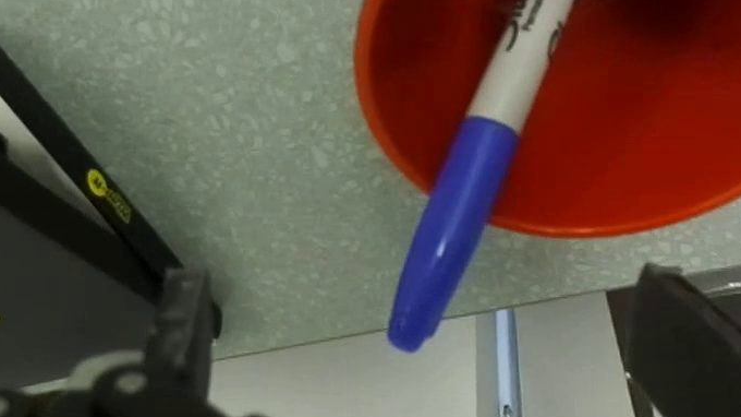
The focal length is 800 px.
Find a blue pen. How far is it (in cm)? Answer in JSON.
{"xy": [489, 133], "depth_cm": 16.5}
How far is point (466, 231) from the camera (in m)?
0.164
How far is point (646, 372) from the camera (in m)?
0.154
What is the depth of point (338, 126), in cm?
28.1
